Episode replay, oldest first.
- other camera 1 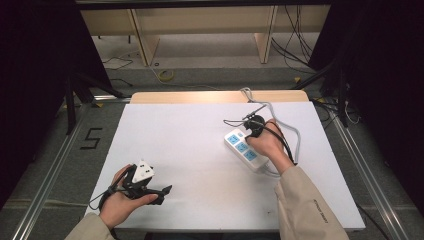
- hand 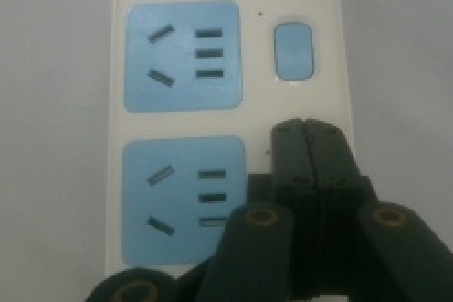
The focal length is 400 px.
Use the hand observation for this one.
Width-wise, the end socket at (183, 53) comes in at 3.4 centimeters.
